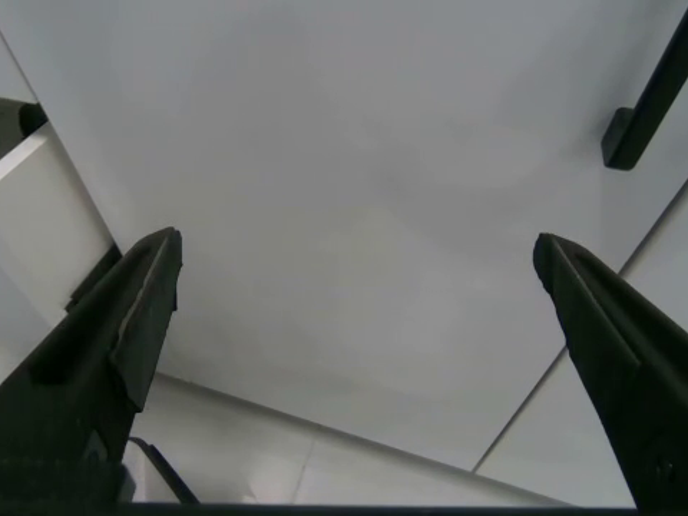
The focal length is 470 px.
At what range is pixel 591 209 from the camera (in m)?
0.247

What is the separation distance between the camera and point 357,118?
25.3cm

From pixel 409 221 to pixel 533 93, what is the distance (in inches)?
4.25

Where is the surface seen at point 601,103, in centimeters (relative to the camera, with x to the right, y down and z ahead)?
(11.1, -6.7, 20.5)

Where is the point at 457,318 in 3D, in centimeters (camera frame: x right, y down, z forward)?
(8.5, 4.6, 35.5)

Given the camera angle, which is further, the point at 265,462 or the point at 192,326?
the point at 265,462

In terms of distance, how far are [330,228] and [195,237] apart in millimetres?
133

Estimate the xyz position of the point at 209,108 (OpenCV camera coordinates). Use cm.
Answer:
(-8.2, -9.1, 28.2)

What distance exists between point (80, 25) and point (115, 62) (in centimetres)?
2.5

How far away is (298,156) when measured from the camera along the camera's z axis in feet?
0.947

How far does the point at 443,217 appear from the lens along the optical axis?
0.284 m

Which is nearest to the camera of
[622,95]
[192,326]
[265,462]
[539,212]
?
[622,95]

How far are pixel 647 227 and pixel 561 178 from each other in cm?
5.1

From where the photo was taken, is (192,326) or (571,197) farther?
(192,326)

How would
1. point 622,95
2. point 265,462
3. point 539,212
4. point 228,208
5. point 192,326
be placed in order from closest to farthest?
point 622,95 → point 539,212 → point 228,208 → point 192,326 → point 265,462

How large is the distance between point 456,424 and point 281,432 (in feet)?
1.094

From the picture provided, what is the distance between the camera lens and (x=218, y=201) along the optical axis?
1.142 feet

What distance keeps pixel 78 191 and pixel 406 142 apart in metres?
0.322

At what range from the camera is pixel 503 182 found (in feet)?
0.826

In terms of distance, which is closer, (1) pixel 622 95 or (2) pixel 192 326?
(1) pixel 622 95

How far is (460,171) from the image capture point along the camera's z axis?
0.836 ft

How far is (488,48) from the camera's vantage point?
0.203 m

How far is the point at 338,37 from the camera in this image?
0.737 ft
